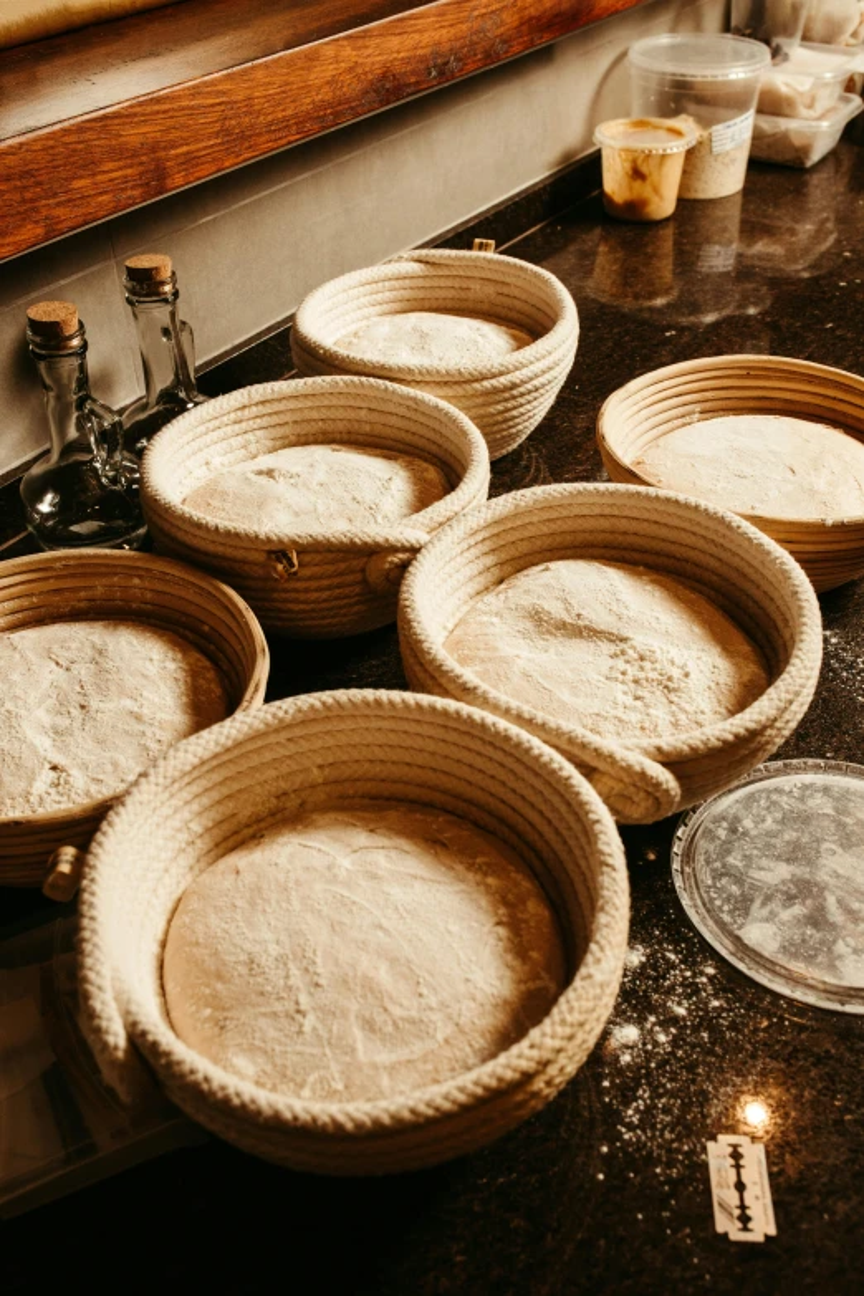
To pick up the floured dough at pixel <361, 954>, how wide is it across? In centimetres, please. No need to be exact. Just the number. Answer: 17
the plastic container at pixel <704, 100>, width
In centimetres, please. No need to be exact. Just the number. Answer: 13
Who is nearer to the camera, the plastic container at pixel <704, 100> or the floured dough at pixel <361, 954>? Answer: floured dough
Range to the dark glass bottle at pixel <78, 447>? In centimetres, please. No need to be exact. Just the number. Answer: 98
